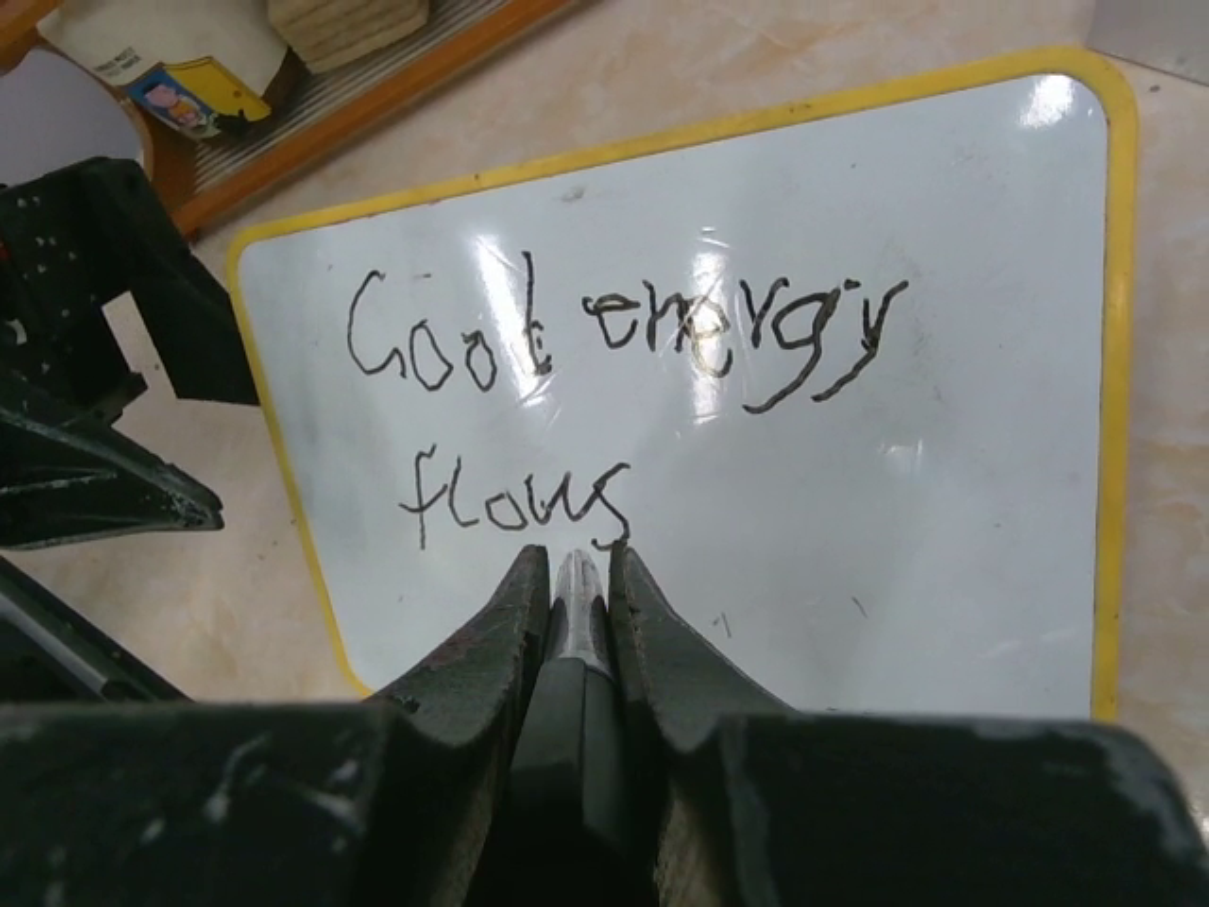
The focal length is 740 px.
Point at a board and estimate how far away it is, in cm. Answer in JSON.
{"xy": [800, 350], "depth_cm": 21.3}
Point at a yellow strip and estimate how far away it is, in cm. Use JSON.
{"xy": [1092, 70], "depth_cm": 16.5}
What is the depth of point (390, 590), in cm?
31.8
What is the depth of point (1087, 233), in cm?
17.7
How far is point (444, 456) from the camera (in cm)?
28.2
